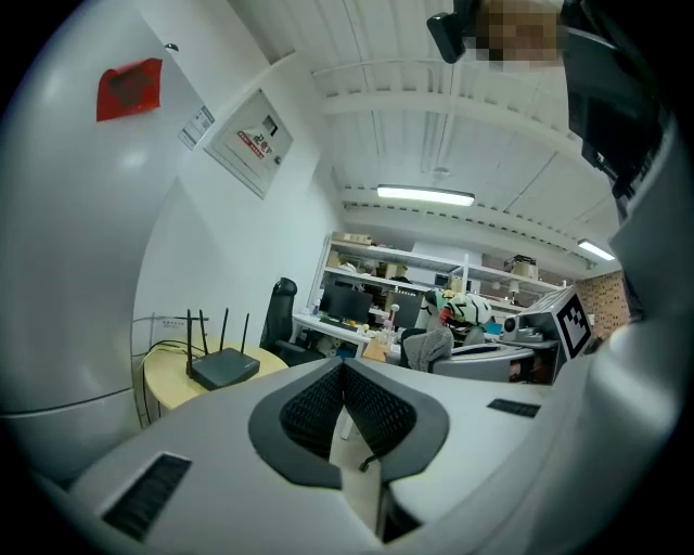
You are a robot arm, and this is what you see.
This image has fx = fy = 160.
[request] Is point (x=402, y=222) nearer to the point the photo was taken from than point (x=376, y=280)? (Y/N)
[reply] N
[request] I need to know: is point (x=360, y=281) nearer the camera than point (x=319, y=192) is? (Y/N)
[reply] N
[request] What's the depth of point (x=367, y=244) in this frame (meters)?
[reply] 2.3 m
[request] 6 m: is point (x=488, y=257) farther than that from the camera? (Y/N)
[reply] N
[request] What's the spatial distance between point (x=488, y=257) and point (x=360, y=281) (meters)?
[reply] 2.7 m
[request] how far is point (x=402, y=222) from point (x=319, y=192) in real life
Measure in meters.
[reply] 1.6 m
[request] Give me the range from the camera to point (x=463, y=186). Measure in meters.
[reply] 1.9 m
